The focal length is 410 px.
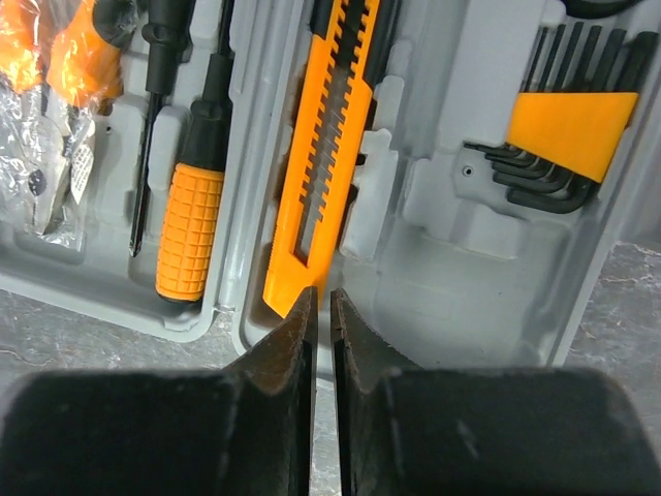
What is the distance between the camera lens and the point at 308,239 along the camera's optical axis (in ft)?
0.508

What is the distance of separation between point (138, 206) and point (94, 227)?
2.5 centimetres

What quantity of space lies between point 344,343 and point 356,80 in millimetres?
93

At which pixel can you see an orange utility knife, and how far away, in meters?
[325, 155], 0.147 meters

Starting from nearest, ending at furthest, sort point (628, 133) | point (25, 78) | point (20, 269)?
point (628, 133) → point (25, 78) → point (20, 269)

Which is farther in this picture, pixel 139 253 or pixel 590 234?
pixel 139 253

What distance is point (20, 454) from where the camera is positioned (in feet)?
0.100

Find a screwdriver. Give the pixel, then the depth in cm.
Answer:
(191, 228), 15.5 cm

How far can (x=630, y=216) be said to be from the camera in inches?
5.03

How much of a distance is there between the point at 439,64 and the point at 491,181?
0.146ft

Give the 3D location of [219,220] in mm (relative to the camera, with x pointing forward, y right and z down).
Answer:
(153, -41, -11)

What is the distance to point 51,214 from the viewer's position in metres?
0.167

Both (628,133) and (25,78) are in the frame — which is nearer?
(628,133)

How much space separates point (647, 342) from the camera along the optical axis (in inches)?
6.29

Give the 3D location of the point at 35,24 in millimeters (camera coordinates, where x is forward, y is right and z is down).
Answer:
(149, -109, -84)

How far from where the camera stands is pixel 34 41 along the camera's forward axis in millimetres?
150

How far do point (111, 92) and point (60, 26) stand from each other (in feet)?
0.090

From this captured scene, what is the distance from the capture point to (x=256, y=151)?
0.485 feet

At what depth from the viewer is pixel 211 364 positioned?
7.45 inches
